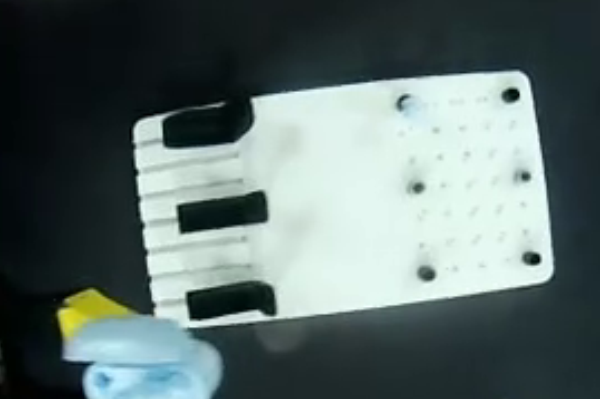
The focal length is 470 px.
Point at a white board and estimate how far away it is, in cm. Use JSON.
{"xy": [404, 186], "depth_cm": 32.5}
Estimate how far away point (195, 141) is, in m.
0.30
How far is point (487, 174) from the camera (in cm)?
32.6
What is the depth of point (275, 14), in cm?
32.0
